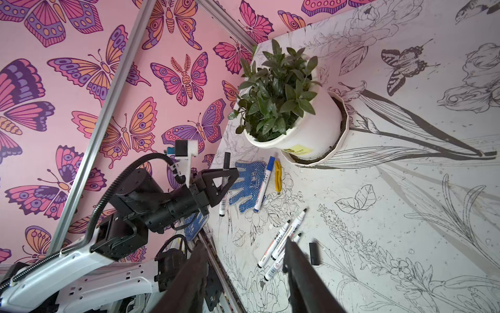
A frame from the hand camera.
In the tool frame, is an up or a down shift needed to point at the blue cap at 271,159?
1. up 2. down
2.
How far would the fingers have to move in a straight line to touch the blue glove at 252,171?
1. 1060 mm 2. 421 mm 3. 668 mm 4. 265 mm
2.
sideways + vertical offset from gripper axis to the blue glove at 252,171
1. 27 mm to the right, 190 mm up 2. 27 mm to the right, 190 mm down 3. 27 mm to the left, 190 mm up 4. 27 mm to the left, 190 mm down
2.
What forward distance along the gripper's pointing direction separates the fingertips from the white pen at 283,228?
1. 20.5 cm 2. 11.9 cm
1.
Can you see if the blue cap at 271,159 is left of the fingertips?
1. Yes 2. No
2.
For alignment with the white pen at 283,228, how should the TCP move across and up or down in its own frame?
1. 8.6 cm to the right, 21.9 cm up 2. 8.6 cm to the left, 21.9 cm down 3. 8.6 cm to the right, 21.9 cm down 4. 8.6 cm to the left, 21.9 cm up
3.
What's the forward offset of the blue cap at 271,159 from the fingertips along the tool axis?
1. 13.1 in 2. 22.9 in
1.
